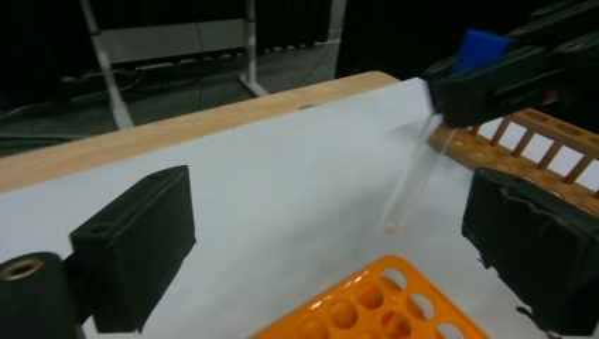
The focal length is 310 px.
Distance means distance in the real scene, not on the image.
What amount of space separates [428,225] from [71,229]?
33.7cm

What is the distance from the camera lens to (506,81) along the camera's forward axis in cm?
12.3

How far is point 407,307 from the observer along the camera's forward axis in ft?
0.626

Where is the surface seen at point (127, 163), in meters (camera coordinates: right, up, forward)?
(-0.194, 0.008, 0.345)

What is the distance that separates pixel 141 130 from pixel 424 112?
43.3 centimetres

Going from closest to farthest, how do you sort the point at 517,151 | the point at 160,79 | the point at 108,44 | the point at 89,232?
1. the point at 89,232
2. the point at 517,151
3. the point at 108,44
4. the point at 160,79

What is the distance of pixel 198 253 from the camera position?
0.865ft

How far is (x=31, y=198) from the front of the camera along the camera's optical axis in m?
0.295

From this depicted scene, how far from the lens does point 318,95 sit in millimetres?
561

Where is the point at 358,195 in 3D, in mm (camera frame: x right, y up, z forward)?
(64, -28, 336)

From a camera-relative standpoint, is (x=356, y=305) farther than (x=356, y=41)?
No

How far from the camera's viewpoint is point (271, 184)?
0.338 m

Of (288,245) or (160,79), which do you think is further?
(160,79)

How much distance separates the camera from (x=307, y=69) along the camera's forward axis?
2.222 metres

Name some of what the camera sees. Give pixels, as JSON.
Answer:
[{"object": "tube", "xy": [413, 177]}]

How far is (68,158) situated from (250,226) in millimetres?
258

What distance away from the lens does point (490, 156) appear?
391 millimetres

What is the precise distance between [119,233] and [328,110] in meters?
0.438
